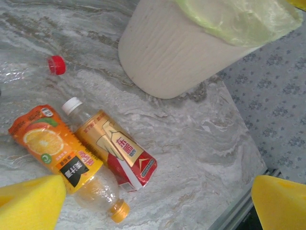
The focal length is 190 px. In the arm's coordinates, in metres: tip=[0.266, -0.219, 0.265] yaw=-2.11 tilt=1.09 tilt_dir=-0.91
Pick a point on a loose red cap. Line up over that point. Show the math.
Loose red cap: at (56, 65)
Spot straight below the gripper: (62, 210)
Offset right in the image ≈ -0.068 m
Offset up in the image ≈ 0.210 m
Image right, in the arm's axes = (cos(yaw), sin(yaw)) = (cos(-2.11), sin(-2.11)) = (-0.513, -0.858)
Image up, in the arm's axes = (-sin(yaw), cos(yaw)) = (0.858, -0.513)
Move = offset right × image right + offset up × image up = -0.068 × (-0.513, -0.858) + 0.210 × (0.858, -0.513) = (0.215, -0.049) m
Goal = tip + move = (0.266, -0.219) + (0.215, -0.049) = (0.481, -0.268) m
Distance to move = √(0.215² + (-0.049)²) = 0.221 m
Lined up before the move (within 0.02 m)? 0.221 ≥ 0.02, so no
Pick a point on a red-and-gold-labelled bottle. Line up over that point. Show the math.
Red-and-gold-labelled bottle: at (119, 153)
Spot straight below the gripper: (62, 210)
Offset right in the image ≈ 0.053 m
Offset up in the image ≈ 0.079 m
Image right, in the arm's axes = (cos(yaw), sin(yaw)) = (cos(-2.11), sin(-2.11)) = (-0.513, -0.858)
Image up, in the arm's axes = (-sin(yaw), cos(yaw)) = (0.858, -0.513)
Move = offset right × image right + offset up × image up = 0.053 × (-0.513, -0.858) + 0.079 × (0.858, -0.513) = (0.041, -0.086) m
Goal = tip + move = (0.266, -0.219) + (0.041, -0.086) = (0.307, -0.305) m
Distance to move = √(0.041² + (-0.086)²) = 0.095 m
Lined up before the move (within 0.02 m)? 0.095 ≥ 0.02, so no
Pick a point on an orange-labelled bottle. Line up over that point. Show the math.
Orange-labelled bottle: at (55, 151)
Spot straight below the gripper: (62, 210)
Offset right in the image ≈ -0.036 m
Offset up in the image ≈ 0.067 m
Image right, in the arm's axes = (cos(yaw), sin(yaw)) = (cos(-2.11), sin(-2.11)) = (-0.513, -0.858)
Image up, in the arm's axes = (-sin(yaw), cos(yaw)) = (0.858, -0.513)
Move = offset right × image right + offset up × image up = -0.036 × (-0.513, -0.858) + 0.067 × (0.858, -0.513) = (0.076, -0.003) m
Goal = tip + move = (0.266, -0.219) + (0.076, -0.003) = (0.342, -0.222) m
Distance to move = √(0.076² + (-0.003)²) = 0.076 m
Lined up before the move (within 0.02 m)? 0.076 ≥ 0.02, so no
